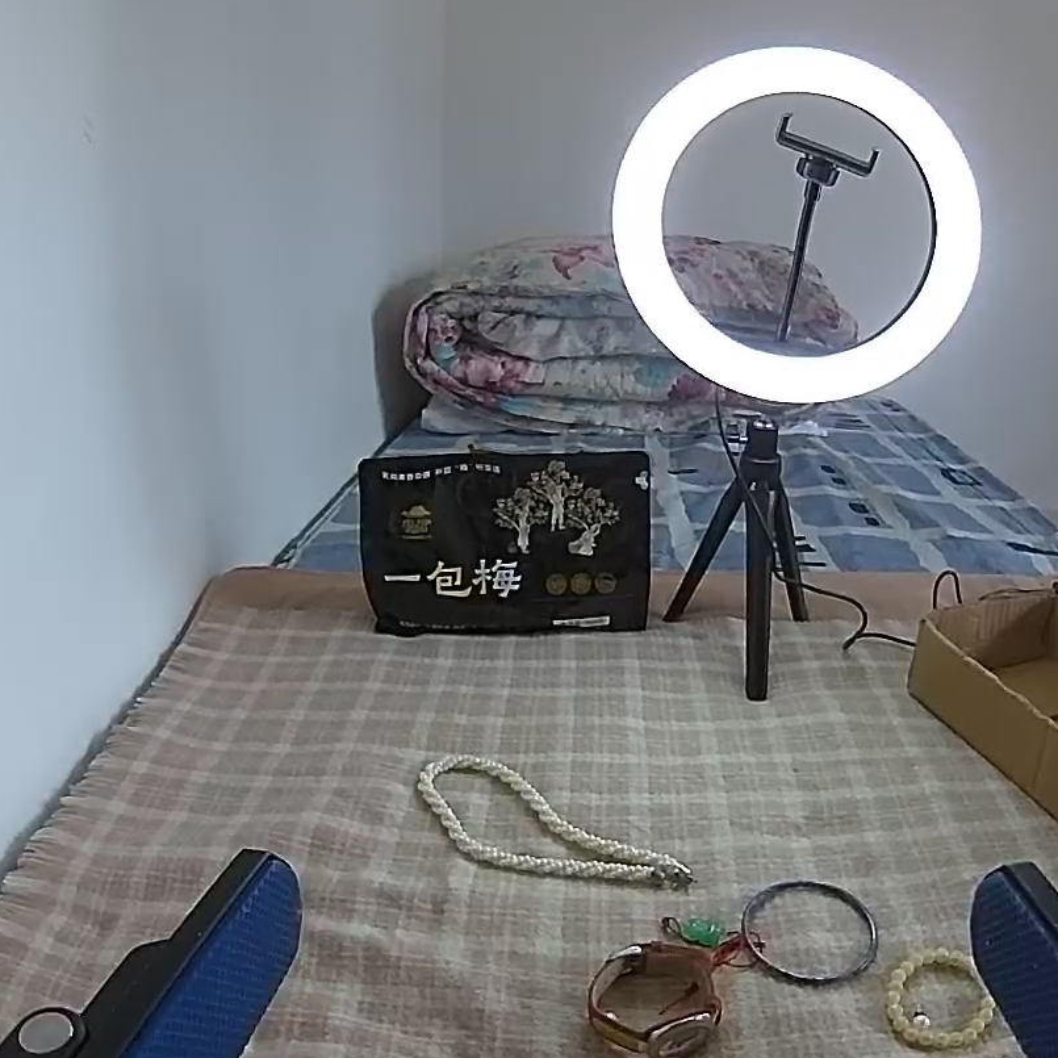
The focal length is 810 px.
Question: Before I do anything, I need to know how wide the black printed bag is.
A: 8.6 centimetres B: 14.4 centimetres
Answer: B

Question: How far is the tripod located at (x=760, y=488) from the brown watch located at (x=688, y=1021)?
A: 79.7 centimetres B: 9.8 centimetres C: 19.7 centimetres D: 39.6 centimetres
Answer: D

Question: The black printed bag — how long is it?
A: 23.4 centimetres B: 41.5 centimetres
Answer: A

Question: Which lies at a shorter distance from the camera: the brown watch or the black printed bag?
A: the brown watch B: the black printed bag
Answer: A

